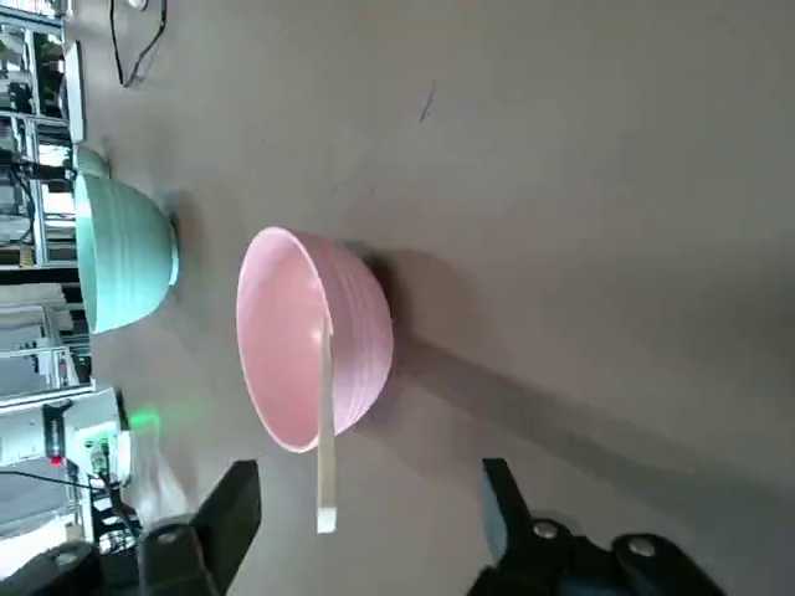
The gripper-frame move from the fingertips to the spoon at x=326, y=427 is 1 cm to the left, 2 cm up and 2 cm back.
